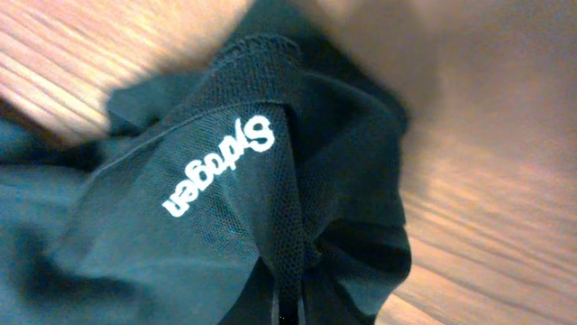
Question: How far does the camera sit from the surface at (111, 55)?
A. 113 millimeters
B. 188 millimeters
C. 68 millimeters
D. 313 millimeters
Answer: B

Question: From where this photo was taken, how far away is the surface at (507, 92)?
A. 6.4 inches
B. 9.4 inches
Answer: A

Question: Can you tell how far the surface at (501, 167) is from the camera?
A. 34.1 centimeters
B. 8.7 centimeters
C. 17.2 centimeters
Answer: C

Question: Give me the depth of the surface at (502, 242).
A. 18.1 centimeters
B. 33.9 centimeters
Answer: A

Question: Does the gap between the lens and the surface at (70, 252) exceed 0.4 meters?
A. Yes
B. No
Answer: B

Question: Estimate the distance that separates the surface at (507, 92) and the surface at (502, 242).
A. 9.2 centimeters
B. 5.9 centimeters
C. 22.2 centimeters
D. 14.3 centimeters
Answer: A

